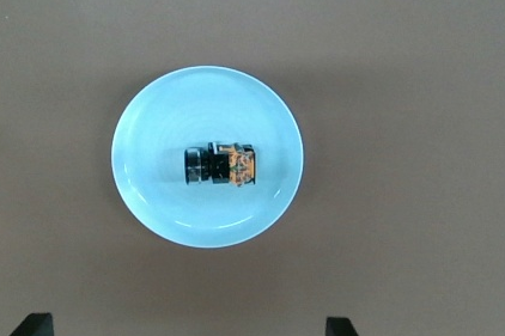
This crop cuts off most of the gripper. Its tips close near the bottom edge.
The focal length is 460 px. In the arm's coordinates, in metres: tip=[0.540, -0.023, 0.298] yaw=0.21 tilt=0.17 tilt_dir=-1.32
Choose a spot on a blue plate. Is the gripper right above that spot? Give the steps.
Blue plate: at (199, 104)
Where the gripper would land: (207, 132)
Offset right in the image ~ -0.007 m
Offset up in the image ~ 0.028 m
Image right, in the arm's axes = (cos(yaw), sin(yaw)) = (cos(0.21), sin(0.21)) = (0.978, 0.208)
Image up, in the arm's axes = (-sin(yaw), cos(yaw)) = (-0.208, 0.978)
Move = offset right * image right + offset up * image up = -0.007 * (0.978, 0.208) + 0.028 * (-0.208, 0.978) = (-0.013, 0.026) m
New position = tip + move = (0.540, -0.023) + (-0.013, 0.026) = (0.527, 0.003) m
Distance to move = sqrt((-0.013)**2 + 0.026**2) = 0.029 m
Lined up (within 0.02 m)? 0.029 >= 0.02, so no
